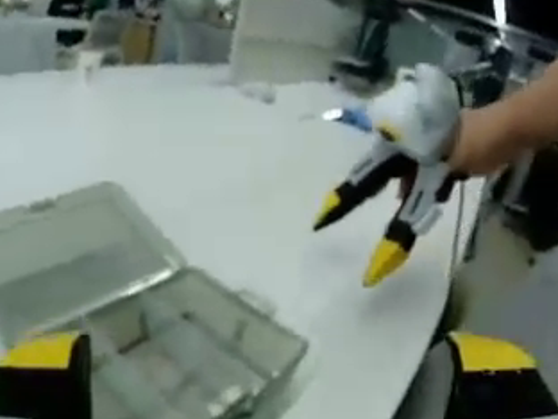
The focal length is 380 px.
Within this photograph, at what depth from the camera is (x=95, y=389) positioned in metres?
0.22

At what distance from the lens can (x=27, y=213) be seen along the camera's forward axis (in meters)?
0.27

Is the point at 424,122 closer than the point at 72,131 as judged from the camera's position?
Yes

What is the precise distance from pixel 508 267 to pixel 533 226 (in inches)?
26.76

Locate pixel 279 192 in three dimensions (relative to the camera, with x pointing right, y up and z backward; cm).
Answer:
(0.1, 2.6, -58.1)

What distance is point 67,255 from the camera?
0.884 feet

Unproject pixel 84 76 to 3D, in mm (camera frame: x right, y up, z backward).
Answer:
(-540, 365, -913)

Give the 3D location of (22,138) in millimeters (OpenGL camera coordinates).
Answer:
(-437, 113, -533)

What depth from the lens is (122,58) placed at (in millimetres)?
2753

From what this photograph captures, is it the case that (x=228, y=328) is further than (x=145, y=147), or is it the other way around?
(x=145, y=147)

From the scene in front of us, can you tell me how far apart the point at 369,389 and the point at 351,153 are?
63.6cm

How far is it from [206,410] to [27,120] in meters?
0.65

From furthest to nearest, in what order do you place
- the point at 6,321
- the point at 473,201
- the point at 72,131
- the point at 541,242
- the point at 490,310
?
the point at 541,242
the point at 473,201
the point at 72,131
the point at 490,310
the point at 6,321

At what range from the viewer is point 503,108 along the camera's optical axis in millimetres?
325

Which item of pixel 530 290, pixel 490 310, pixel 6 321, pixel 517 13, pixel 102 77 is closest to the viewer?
pixel 6 321

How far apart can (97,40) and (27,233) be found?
9.133 ft

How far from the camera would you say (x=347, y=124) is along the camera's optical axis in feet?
3.58

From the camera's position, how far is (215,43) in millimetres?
1542

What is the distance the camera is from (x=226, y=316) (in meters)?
0.29

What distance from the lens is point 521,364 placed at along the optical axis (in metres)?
0.09

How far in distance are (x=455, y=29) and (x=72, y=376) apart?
18.559ft

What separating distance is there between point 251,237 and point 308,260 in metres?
0.07

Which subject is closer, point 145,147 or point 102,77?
point 145,147
